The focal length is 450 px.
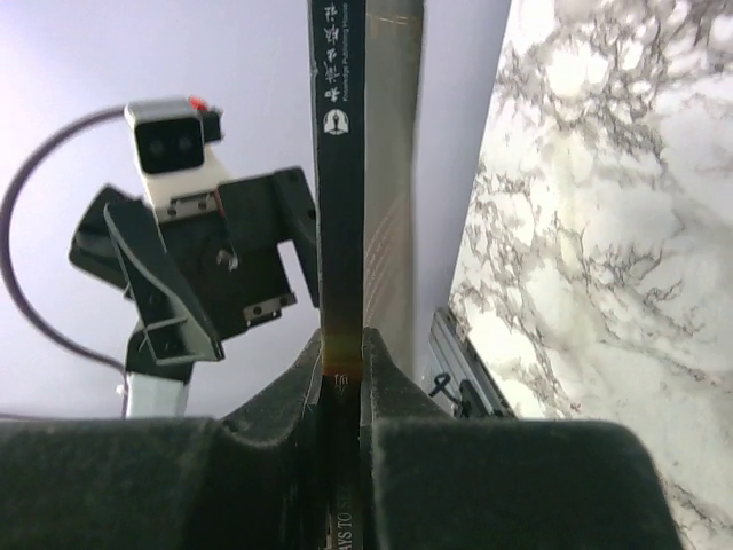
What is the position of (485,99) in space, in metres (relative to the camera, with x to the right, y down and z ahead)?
(0.170, -0.266, 0.663)

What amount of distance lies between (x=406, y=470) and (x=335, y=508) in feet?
0.298

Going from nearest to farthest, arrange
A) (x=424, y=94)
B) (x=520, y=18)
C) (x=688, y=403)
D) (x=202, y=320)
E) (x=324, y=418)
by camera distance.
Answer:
(x=324, y=418)
(x=202, y=320)
(x=688, y=403)
(x=520, y=18)
(x=424, y=94)

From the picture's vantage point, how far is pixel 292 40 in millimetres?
618

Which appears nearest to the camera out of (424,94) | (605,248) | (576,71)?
(605,248)

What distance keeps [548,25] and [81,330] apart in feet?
2.625

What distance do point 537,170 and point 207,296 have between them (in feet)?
1.213

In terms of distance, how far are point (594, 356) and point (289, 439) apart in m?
0.364

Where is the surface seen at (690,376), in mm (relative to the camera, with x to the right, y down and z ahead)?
(198, 61, 275)

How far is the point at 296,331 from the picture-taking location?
31.02 inches

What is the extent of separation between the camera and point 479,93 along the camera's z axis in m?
0.660

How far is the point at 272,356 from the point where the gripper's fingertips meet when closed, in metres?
0.694

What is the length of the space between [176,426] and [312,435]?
0.046 m

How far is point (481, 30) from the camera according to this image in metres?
0.629

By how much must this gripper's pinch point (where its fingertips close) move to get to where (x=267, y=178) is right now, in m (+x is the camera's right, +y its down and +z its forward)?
(-0.066, -0.089, 0.164)

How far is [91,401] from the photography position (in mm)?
790

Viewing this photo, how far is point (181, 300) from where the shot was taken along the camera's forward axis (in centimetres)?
23.2

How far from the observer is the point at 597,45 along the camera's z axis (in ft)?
1.297

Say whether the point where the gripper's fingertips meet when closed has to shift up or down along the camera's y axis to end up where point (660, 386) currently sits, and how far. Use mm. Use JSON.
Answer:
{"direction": "down", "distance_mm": 53}

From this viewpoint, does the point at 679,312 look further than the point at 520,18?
No

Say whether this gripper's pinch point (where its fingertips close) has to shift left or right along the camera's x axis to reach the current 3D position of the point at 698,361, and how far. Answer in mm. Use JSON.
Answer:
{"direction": "right", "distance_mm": 206}

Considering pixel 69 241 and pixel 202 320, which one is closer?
pixel 202 320

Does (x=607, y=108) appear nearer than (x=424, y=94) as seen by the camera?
Yes

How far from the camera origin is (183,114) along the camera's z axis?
28.1cm

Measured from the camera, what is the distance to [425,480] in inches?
1.20

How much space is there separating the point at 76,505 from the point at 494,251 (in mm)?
584

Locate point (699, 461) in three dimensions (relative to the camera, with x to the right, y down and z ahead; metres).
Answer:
(0.196, 0.109, 0.264)
